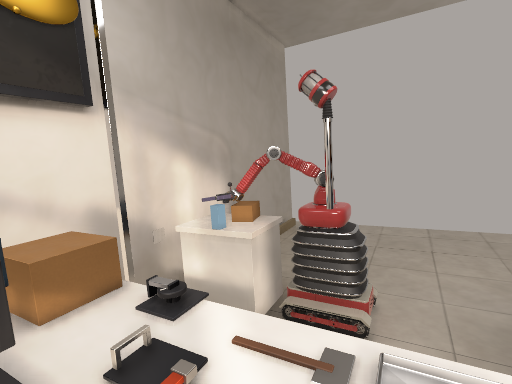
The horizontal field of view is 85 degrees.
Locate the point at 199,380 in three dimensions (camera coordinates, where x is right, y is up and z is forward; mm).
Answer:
(-86, -285, 420)

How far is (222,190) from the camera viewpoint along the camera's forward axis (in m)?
3.09

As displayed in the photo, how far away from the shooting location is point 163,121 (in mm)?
2341

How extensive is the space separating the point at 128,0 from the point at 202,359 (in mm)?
2467

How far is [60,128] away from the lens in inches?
65.01

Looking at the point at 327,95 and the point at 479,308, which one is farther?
the point at 479,308

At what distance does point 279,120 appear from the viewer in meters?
4.42

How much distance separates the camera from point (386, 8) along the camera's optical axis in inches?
140.44

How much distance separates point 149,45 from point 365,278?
7.833 feet

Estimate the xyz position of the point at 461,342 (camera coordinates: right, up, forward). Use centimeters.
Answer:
(125.7, -92.1, 169.9)

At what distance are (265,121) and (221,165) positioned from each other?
4.212 ft

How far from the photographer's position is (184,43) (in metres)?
2.55

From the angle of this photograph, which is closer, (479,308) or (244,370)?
(244,370)

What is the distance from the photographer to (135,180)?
2105mm

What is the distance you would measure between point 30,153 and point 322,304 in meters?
2.01

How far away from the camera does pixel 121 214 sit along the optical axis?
121.7 centimetres

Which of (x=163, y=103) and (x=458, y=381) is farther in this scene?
(x=163, y=103)

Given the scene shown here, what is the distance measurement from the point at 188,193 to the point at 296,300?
4.422 feet

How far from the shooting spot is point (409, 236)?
3792 mm

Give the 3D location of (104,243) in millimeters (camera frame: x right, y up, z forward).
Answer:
(-391, -133, 717)

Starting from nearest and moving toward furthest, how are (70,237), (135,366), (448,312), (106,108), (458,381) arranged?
1. (458,381)
2. (135,366)
3. (70,237)
4. (106,108)
5. (448,312)

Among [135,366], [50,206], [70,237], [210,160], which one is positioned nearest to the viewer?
[135,366]

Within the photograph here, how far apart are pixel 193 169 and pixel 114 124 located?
148.6 cm
